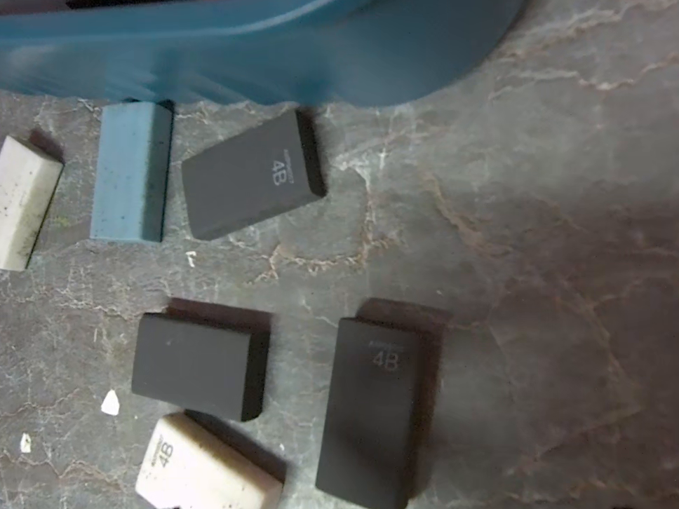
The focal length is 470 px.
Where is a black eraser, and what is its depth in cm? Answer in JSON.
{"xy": [251, 177], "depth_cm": 14.2}
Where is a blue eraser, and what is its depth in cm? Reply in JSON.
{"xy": [130, 171], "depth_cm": 16.1}
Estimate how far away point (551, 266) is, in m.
0.119
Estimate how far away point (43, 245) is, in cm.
18.9
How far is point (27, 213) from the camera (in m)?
0.183
